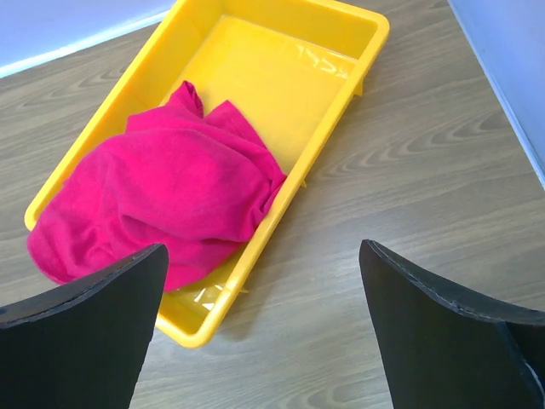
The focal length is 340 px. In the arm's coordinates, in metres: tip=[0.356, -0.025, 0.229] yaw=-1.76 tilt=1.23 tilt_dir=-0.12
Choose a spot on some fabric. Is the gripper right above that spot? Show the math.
Fabric: pixel (190, 181)
Going straight down, the gripper lands at: (310, 295)
Offset right in the picture ≈ -0.092 m
Offset up in the picture ≈ 0.091 m
Picture right, in the arm's axes = (cos(yaw), sin(yaw)) = (cos(-1.76), sin(-1.76)) = (-0.188, -0.982)
Picture up, in the arm's axes = (-sin(yaw), cos(yaw)) = (0.982, -0.188)
Move = offset right × picture right + offset up × picture up = -0.092 × (-0.188, -0.982) + 0.091 × (0.982, -0.188) = (0.107, 0.073) m
Target = tip + move = (0.356, -0.025) + (0.107, 0.073) = (0.463, 0.048) m
Distance to move = √(0.107² + 0.073²) = 0.130 m
Lined up (within 0.02 m)? 0.130 ≥ 0.02, so no
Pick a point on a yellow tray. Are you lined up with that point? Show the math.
Yellow tray: pixel (290, 60)
Going straight down, the gripper lands at: (310, 295)
Offset right in the picture ≈ -0.010 m
Offset up in the picture ≈ 0.284 m
Picture right, in the arm's axes = (cos(yaw), sin(yaw)) = (cos(-1.76), sin(-1.76)) = (-0.188, -0.982)
Picture up, in the arm's axes = (-sin(yaw), cos(yaw)) = (0.982, -0.188)
Move = offset right × picture right + offset up × picture up = -0.010 × (-0.188, -0.982) + 0.284 × (0.982, -0.188) = (0.281, -0.044) m
Target = tip + move = (0.356, -0.025) + (0.281, -0.044) = (0.637, -0.069) m
Distance to move = √(0.281² + (-0.044)²) = 0.284 m
Lined up (within 0.02 m)? 0.284 ≥ 0.02, so no
